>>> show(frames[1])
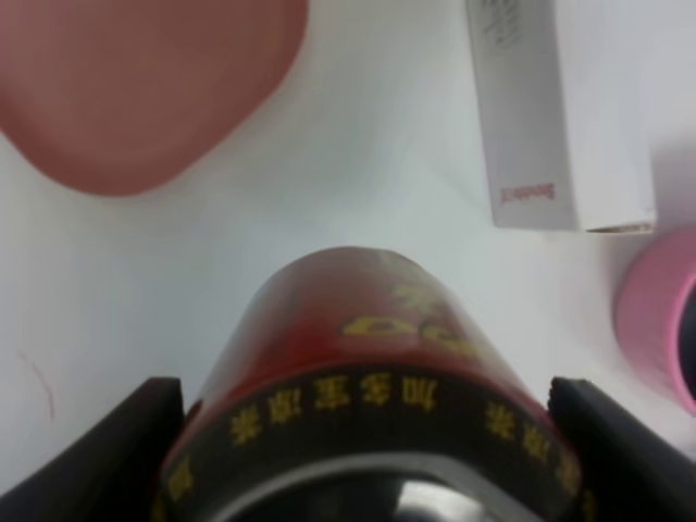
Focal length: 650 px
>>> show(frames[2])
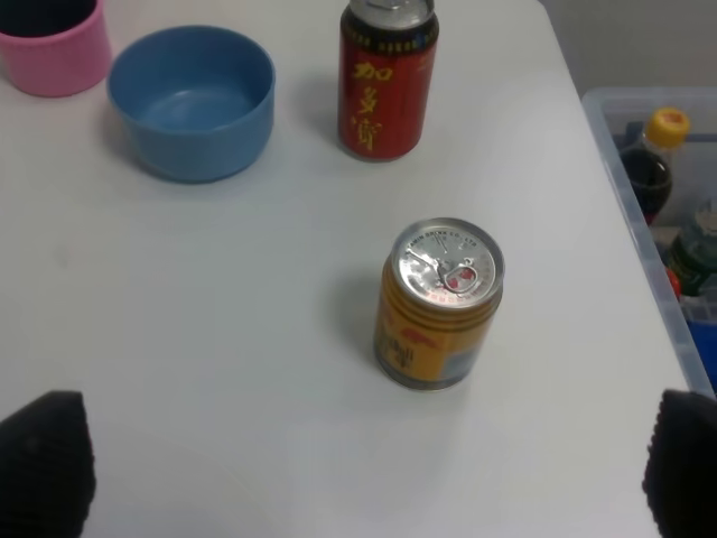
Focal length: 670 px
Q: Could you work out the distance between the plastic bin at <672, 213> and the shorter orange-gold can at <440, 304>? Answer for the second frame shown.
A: 44.4 cm
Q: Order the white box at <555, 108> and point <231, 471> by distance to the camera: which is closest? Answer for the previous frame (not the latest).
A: point <231, 471>
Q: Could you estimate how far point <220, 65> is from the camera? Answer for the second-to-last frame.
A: 26.7 cm
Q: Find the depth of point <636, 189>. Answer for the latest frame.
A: 56.4 cm
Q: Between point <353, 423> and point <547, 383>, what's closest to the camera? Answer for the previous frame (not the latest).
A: point <353, 423>
